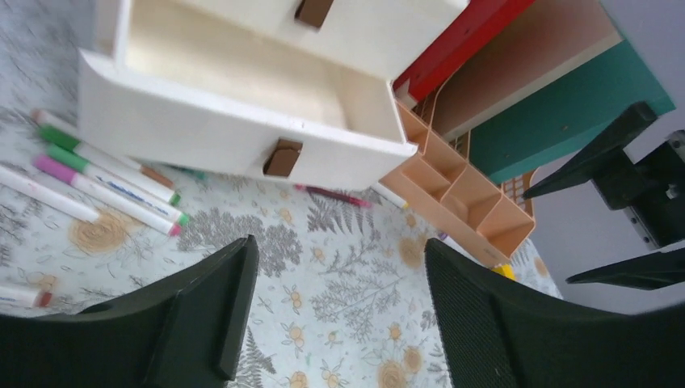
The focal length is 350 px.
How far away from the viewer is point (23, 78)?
0.309m

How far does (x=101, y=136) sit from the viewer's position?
23.3 centimetres

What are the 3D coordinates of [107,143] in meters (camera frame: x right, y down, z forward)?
(-0.165, -0.038, 0.239)

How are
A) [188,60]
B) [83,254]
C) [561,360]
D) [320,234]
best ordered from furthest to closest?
[320,234] > [188,60] > [83,254] > [561,360]

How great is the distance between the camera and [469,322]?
9.9 cm

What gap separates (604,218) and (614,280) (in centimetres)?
49.0

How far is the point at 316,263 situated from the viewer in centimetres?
39.6

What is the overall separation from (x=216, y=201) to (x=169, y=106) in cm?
15.9

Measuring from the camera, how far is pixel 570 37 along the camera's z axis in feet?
1.360

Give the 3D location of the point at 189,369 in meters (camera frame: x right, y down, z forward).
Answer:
(-0.040, 0.044, 0.088)

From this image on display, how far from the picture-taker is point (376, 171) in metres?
0.347

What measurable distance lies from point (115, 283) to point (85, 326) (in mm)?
273

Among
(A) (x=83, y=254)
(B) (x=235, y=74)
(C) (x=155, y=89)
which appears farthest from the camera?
(B) (x=235, y=74)

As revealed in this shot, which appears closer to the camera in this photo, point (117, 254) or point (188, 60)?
point (117, 254)

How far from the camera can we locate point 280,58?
36.5 cm

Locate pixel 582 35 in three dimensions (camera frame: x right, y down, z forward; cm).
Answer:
(27.8, -18.9, 40.0)

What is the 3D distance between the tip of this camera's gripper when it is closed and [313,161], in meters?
0.162

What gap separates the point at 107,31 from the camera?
0.250m

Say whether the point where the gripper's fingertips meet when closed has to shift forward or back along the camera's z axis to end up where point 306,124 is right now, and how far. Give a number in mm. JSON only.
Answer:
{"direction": "forward", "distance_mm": 118}

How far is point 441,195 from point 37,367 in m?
0.510

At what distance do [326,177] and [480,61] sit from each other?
365 millimetres

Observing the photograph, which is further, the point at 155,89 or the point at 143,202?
the point at 143,202

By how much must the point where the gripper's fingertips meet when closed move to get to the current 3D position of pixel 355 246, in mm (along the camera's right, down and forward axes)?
(17, 44, 292)

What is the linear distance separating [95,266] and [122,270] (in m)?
0.019

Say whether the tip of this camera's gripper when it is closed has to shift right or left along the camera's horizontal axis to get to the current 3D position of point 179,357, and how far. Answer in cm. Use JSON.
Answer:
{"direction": "left", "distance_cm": 3.7}

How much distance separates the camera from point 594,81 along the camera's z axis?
18.98 inches

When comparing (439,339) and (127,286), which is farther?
(439,339)
